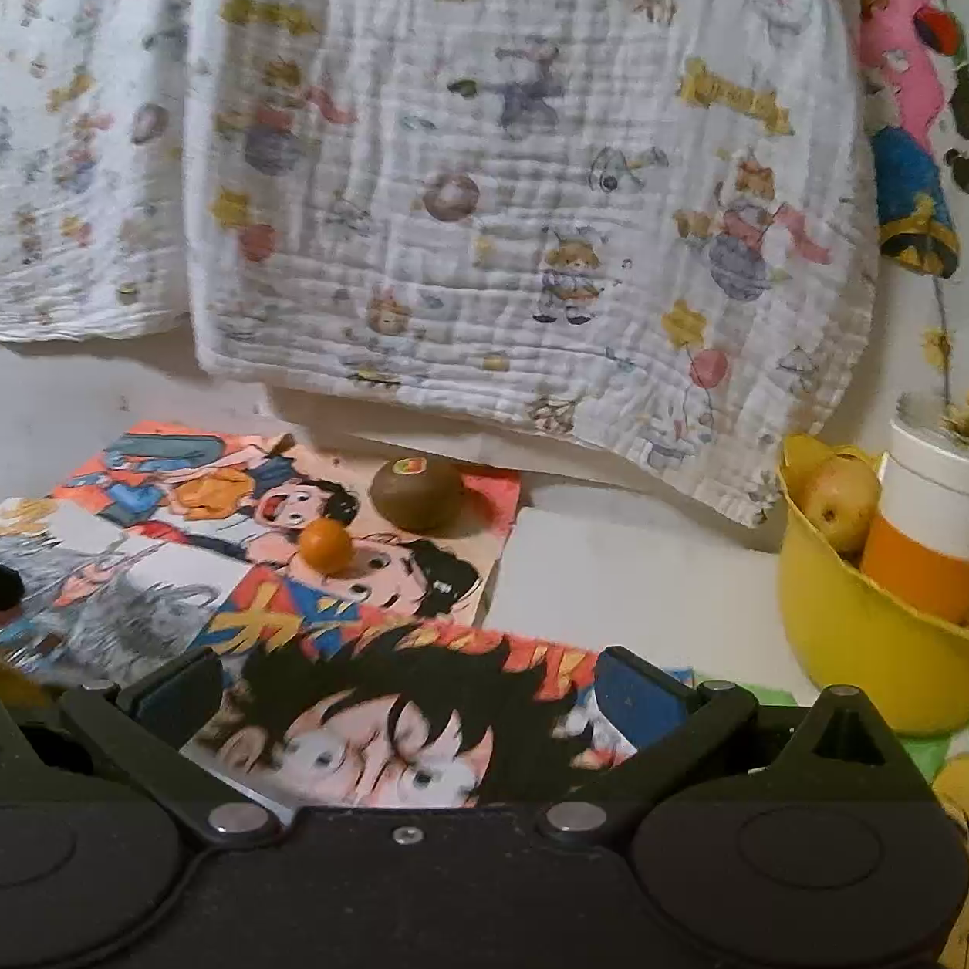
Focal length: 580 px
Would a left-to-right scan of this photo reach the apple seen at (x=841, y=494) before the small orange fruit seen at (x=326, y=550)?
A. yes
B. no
B. no
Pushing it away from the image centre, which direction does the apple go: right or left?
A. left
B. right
B. right
